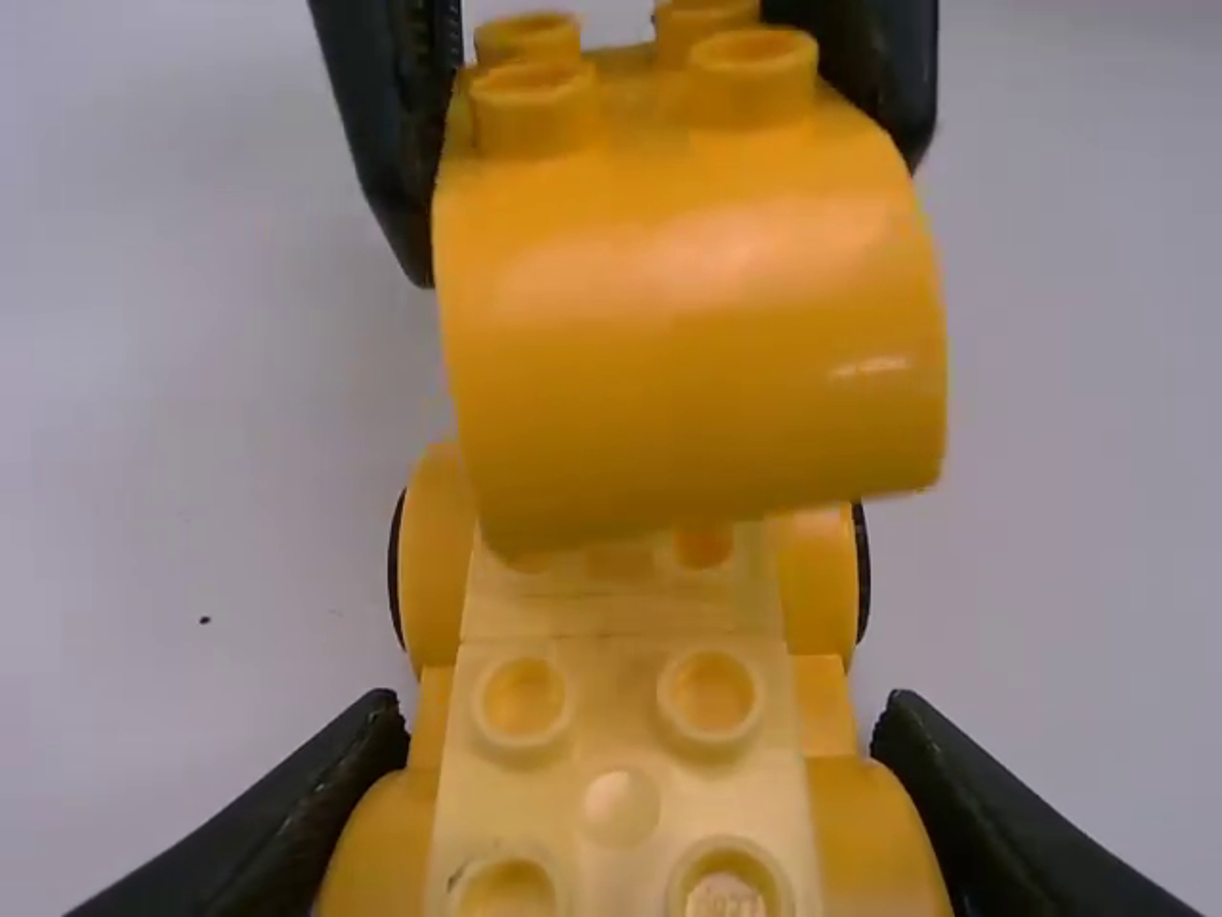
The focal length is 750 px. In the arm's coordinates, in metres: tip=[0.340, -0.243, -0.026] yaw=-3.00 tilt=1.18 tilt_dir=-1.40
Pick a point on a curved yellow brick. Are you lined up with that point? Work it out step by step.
Curved yellow brick: pixel (688, 344)
Where the gripper would land if it went straight down: (631, 736)
Offset right in the image ≈ 0.010 m
Offset up in the image ≈ 0.004 m
Image right, in the arm's axes = (cos(yaw), sin(yaw)) = (cos(-3.00), sin(-3.00)) = (-0.990, -0.141)
Image up, in the arm's axes = (-sin(yaw), cos(yaw)) = (0.141, -0.990)
Move = offset right × image right + offset up × image up = 0.010 × (-0.990, -0.141) + 0.004 × (0.141, -0.990) = (-0.009, -0.005) m
Goal = tip + move = (0.340, -0.243) + (-0.009, -0.005) = (0.331, -0.248) m
Length of the move = √((-0.009)² + (-0.005)²) = 0.010 m
Lined up (within 0.02 m)? 0.010 < 0.02, so yes
